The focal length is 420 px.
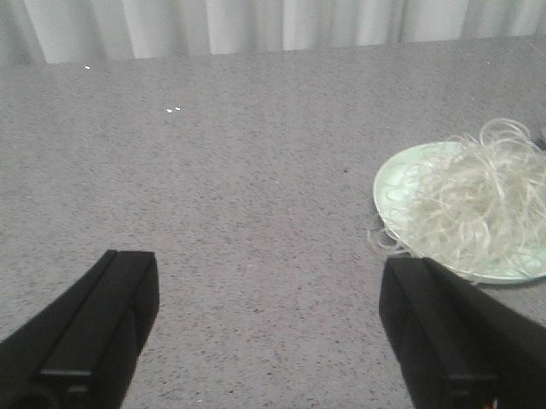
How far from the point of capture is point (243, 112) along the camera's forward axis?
1.909 feet

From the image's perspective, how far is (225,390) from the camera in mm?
295

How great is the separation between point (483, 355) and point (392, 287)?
0.028 metres

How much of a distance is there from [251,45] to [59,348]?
722mm

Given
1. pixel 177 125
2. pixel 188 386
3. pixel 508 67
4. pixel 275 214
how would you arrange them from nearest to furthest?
pixel 188 386
pixel 275 214
pixel 177 125
pixel 508 67

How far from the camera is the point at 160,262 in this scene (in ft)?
1.263

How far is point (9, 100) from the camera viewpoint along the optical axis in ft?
2.102

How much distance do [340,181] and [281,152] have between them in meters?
0.087

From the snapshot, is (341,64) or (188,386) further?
(341,64)

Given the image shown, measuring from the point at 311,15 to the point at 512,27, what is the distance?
0.347m

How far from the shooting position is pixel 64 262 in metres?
0.392

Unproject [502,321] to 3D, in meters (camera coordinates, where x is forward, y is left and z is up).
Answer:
(0.076, -0.041, -0.025)

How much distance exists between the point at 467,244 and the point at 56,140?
0.500 m

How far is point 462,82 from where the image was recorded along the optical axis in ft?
2.007

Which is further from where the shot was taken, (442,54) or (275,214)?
(442,54)

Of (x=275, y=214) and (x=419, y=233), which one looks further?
(x=275, y=214)

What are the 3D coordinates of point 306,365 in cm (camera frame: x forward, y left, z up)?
(30.6, -2.4, -13.1)

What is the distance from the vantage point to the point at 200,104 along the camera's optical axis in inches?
23.75

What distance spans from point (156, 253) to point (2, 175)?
0.809 ft

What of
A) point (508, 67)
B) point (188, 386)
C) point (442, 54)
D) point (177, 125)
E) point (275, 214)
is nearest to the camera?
point (188, 386)

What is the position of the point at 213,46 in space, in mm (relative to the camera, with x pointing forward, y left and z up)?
(732, 105, 243)

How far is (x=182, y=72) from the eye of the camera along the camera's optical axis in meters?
0.687

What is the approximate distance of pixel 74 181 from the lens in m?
0.483
